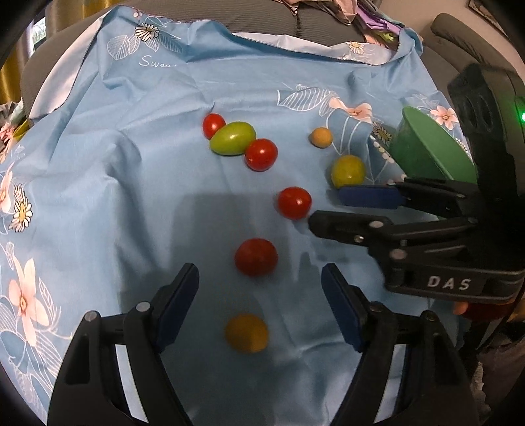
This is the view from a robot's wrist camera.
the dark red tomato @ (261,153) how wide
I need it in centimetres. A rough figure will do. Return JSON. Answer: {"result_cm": 3}
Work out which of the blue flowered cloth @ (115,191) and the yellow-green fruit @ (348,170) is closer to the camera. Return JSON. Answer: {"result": "blue flowered cloth"}
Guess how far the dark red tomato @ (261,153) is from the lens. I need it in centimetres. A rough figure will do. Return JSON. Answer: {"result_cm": 17}
